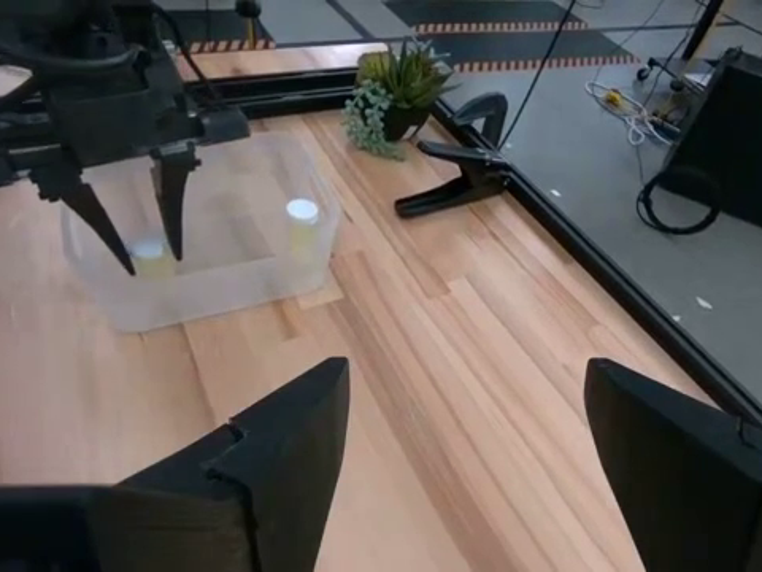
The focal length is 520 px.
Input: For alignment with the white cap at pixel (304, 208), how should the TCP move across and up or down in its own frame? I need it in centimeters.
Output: The in-plane displacement from the gripper axis to the white cap at pixel (304, 208) amounts to 11.5 centimetres to the left and 3.4 centimetres down.
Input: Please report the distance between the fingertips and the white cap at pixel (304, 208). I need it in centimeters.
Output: The fingertips are 36.0 centimetres from the white cap at pixel (304, 208).
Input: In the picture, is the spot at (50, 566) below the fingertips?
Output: Yes.
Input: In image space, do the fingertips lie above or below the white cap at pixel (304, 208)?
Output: In the frame, the fingertips are below the white cap at pixel (304, 208).
